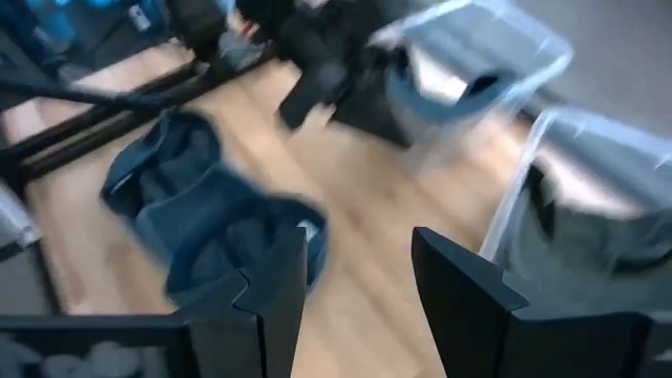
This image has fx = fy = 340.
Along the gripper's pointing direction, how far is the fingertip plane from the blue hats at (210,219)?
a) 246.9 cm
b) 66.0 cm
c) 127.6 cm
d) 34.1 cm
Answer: d
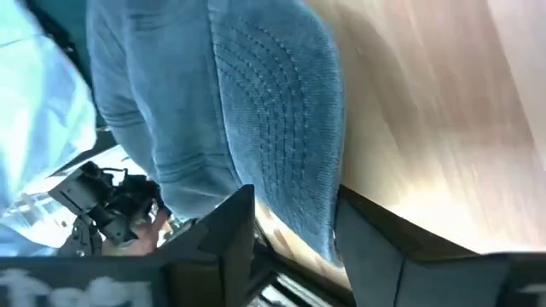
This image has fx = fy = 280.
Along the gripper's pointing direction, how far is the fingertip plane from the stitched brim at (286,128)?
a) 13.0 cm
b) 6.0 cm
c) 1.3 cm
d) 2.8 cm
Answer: c
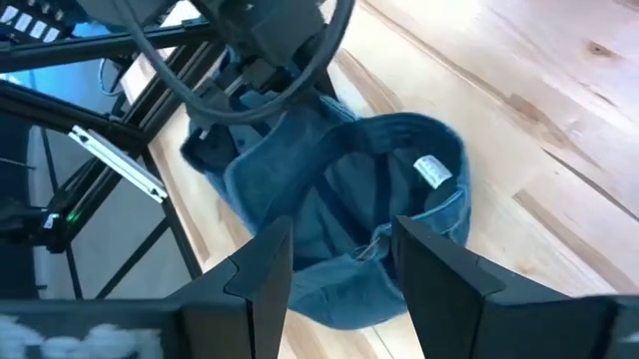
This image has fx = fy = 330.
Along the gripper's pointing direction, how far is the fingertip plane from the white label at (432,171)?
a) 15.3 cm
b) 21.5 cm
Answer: a
